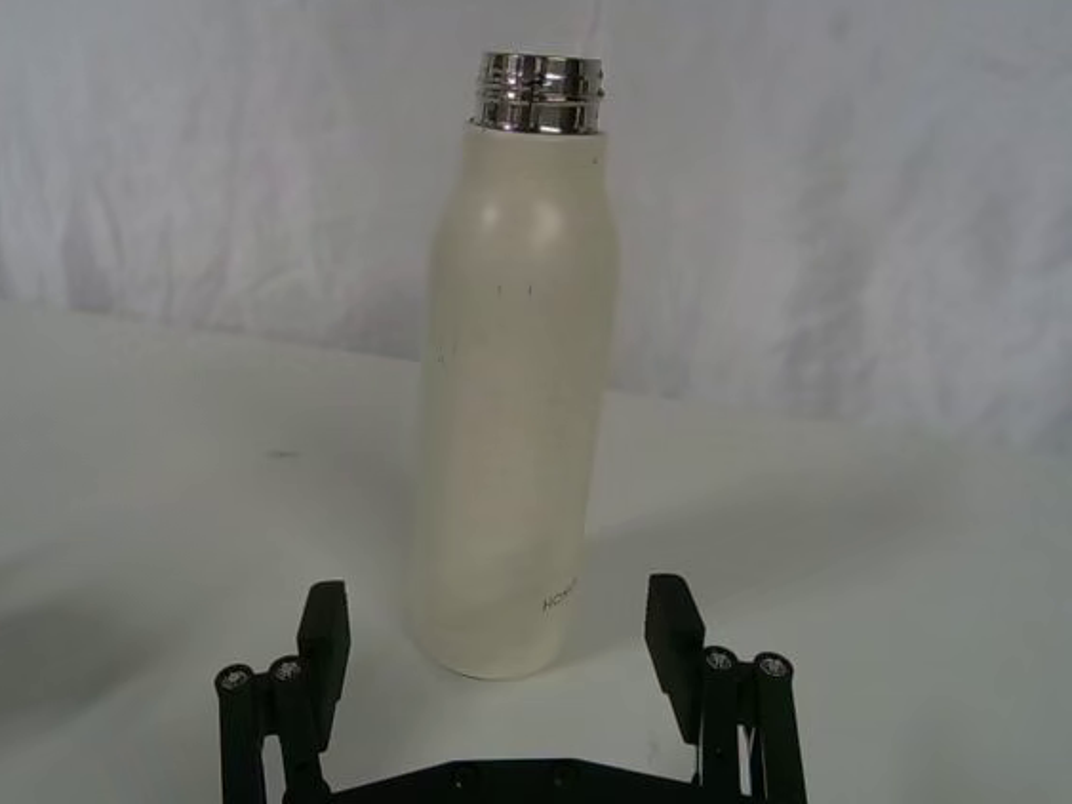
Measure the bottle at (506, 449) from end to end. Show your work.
Real size ≈ 23.0 cm
Edges: (486, 678), (543, 55)
Apparent size = √((543 − 486)² + (678 − 55)²) = 626 px
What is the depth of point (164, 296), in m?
0.68
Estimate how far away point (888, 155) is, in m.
0.52
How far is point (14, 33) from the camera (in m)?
0.63
